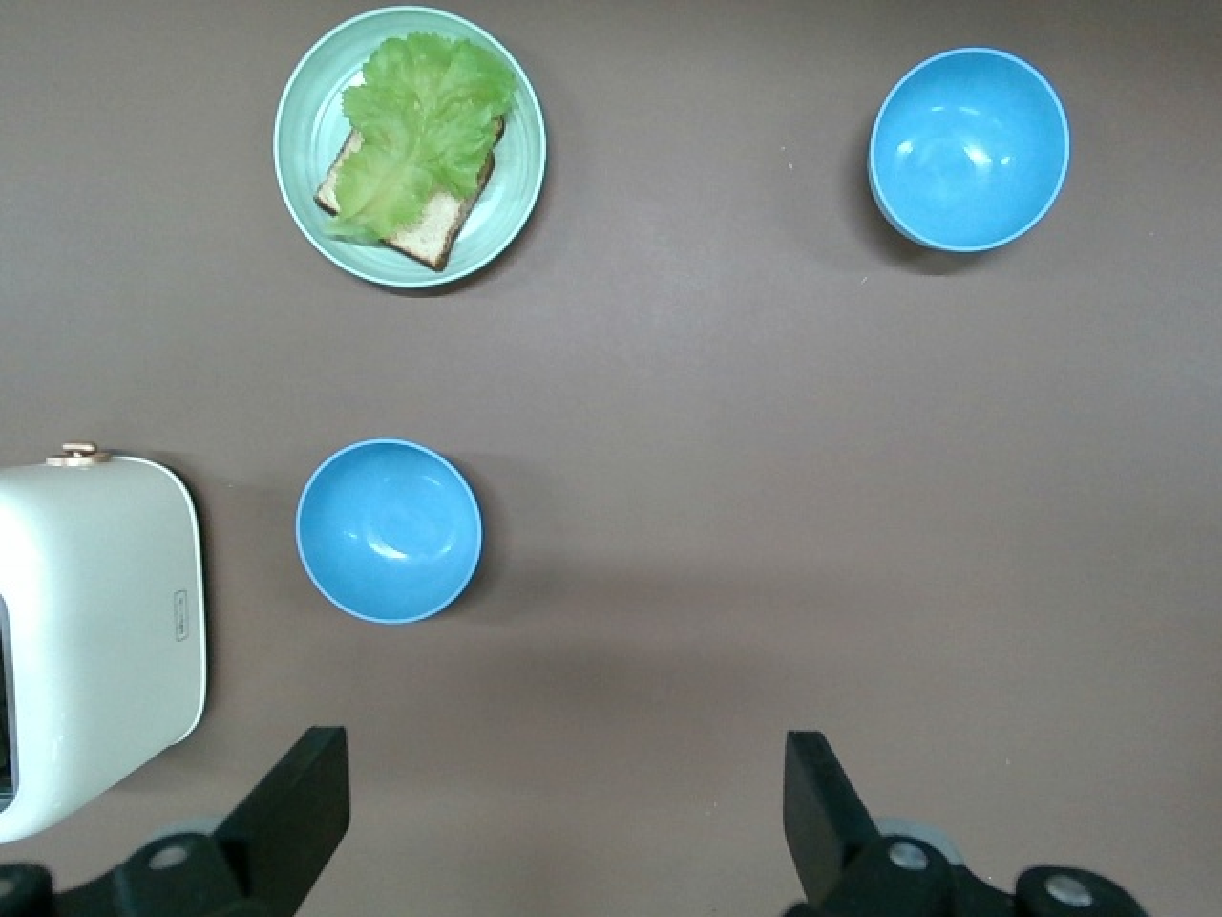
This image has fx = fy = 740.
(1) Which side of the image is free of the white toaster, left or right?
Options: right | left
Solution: right
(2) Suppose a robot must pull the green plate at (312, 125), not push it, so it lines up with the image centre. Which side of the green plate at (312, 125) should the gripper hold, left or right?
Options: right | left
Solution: right
